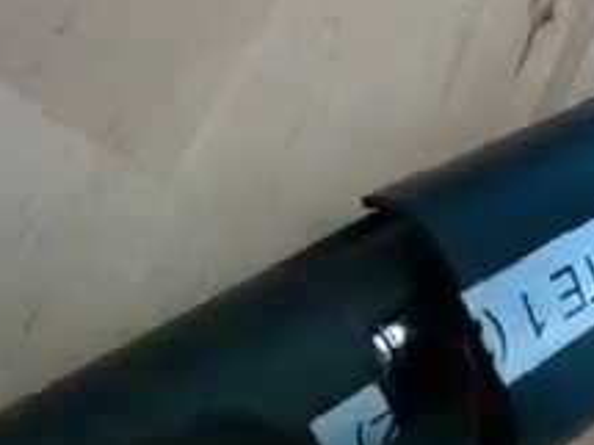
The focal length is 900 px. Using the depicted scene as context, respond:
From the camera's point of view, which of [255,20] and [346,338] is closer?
[346,338]

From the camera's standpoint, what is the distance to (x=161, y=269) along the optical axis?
0.375ft

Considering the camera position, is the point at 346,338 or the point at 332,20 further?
the point at 332,20

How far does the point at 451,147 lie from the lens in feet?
0.445

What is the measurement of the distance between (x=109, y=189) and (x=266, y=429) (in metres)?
0.036

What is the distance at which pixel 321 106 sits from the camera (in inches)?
5.00

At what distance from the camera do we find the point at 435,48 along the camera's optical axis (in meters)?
0.136

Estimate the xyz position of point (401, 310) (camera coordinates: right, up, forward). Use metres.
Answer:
(0.013, -0.011, 0.106)

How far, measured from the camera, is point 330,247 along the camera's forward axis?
0.113 metres

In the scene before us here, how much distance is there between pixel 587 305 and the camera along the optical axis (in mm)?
109

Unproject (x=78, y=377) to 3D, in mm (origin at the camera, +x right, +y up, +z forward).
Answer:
(-23, -17, 101)

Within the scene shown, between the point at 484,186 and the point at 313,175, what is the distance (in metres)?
0.025

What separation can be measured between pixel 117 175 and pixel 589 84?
0.082 meters

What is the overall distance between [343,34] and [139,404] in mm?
62

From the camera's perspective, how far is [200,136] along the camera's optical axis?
0.119 metres

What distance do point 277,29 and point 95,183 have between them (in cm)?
3.3

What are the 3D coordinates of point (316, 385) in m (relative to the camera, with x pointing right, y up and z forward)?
(0.002, -0.018, 0.100)

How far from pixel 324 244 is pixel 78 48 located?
0.037 metres

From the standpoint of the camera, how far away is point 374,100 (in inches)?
5.14

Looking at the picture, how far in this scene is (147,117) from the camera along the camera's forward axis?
116 millimetres
